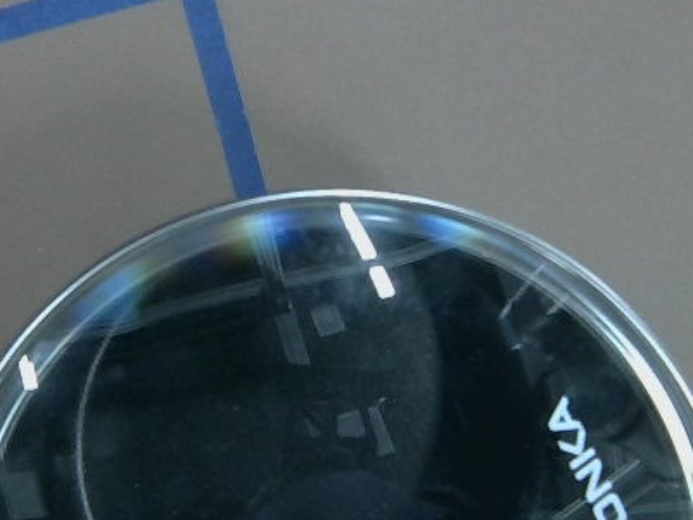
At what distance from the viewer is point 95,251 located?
0.253 m

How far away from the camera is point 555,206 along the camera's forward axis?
0.266 metres

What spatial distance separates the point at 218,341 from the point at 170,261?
2.9 cm

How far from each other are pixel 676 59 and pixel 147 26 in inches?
6.71

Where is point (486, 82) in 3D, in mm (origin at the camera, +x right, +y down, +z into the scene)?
(45, -57, 259)

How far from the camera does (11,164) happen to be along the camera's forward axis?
0.811 ft

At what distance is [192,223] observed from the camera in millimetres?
215

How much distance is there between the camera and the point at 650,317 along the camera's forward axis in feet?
0.894

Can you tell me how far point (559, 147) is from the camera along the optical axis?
10.38 inches

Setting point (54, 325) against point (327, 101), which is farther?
point (327, 101)

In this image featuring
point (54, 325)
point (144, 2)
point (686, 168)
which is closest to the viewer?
point (54, 325)

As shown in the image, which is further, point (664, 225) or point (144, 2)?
point (664, 225)

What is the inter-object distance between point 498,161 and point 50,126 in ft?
0.471

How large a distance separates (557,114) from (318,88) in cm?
7.8

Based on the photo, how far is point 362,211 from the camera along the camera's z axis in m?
0.222

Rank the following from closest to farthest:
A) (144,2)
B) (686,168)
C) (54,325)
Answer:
(54,325)
(144,2)
(686,168)

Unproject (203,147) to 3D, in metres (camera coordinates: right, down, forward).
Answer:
(-0.046, -0.036, 0.252)

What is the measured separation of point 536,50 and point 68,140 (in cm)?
15.2

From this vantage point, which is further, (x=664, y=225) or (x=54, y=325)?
(x=664, y=225)

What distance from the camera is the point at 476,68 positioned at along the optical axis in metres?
0.258

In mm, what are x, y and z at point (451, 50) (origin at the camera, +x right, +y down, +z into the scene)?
(34, -67, 257)

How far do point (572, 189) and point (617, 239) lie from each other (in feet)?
0.074

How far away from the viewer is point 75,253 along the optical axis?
0.252 m
